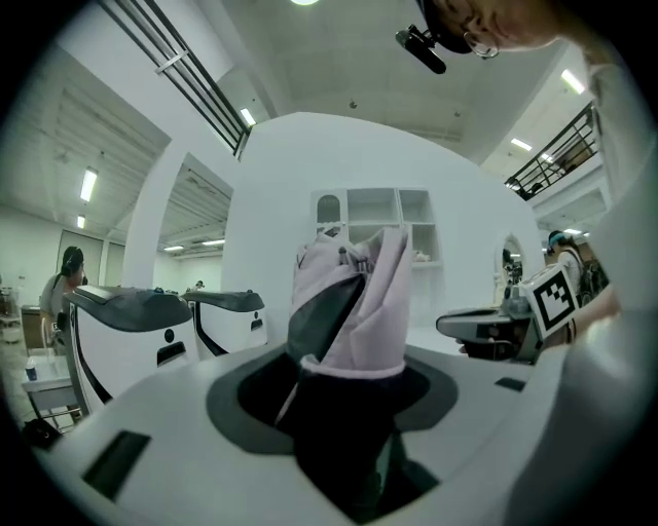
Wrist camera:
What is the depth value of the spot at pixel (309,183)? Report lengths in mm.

Close to 1506 mm.

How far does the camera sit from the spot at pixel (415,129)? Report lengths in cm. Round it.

I'd estimate 337 cm.

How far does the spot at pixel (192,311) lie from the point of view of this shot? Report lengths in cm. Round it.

About 76 cm from the camera.

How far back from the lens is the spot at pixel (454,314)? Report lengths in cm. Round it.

About 19 cm.

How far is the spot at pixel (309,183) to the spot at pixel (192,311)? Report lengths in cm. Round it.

~151 cm

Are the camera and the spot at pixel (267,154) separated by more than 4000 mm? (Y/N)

N

